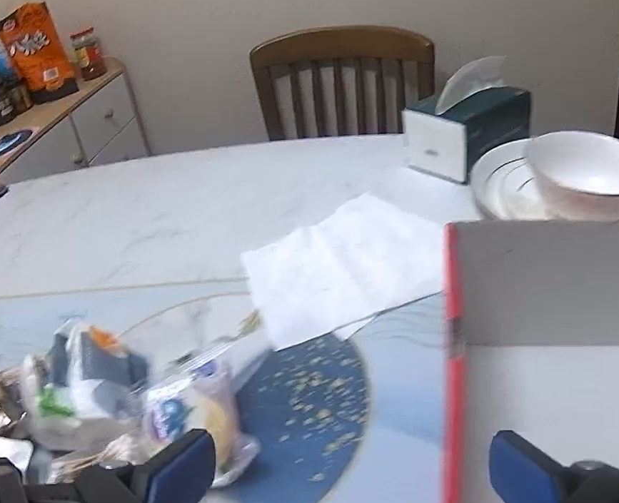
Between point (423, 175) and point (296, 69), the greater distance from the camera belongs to point (296, 69).
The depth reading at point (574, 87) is 1207 millimetres.
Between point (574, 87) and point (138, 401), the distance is 1278 millimetres.
